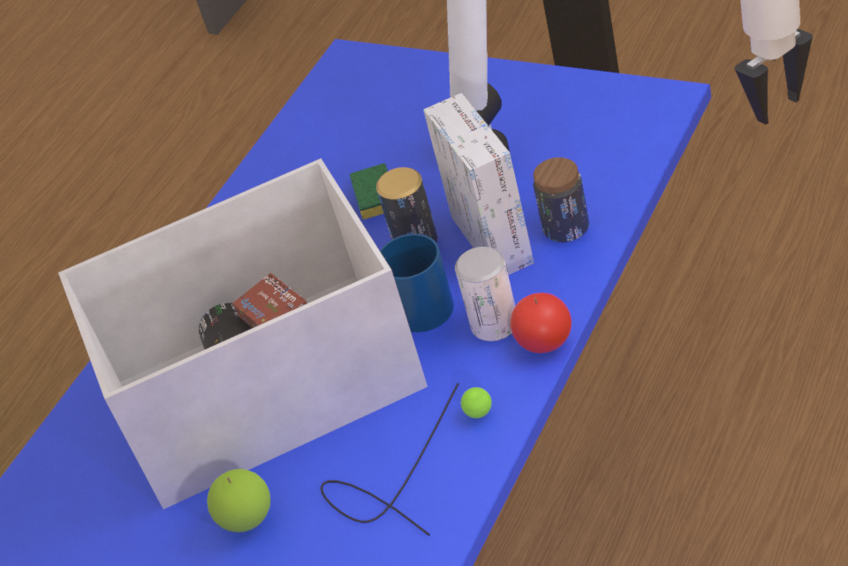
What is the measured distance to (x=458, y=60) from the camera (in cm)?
219.0

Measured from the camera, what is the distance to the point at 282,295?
2068mm

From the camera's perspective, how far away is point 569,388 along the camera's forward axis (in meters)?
3.217

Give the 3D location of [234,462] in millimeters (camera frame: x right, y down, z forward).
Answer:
(-245, 233, 2005)

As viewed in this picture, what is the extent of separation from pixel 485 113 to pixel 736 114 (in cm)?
160.1

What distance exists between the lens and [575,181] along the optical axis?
2.138 m

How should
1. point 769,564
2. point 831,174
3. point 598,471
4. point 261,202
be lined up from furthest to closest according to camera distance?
point 831,174, point 598,471, point 769,564, point 261,202

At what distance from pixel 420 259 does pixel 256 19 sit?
245.0 centimetres

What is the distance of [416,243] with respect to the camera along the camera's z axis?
2133 mm

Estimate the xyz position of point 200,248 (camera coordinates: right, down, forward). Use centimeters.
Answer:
(-30.4, -4.7, 209.9)

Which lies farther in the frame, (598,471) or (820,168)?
(820,168)

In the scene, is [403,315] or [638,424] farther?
[638,424]

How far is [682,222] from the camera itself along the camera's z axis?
11.472 feet

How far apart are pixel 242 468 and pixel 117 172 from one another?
2.192m

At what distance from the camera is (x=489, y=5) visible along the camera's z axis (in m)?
4.255

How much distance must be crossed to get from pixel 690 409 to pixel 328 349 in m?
1.344

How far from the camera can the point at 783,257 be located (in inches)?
132.04
